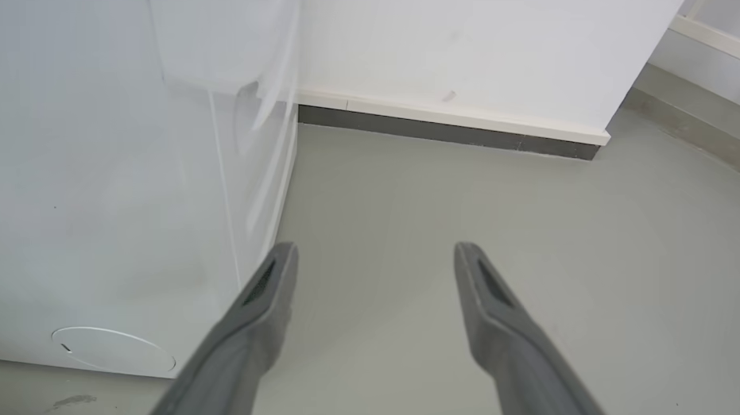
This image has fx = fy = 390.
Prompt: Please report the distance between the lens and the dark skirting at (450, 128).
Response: 87.5 centimetres

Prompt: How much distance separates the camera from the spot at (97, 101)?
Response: 18.8 centimetres

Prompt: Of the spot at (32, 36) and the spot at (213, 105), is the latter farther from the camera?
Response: yep

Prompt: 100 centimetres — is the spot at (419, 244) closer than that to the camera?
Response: yep

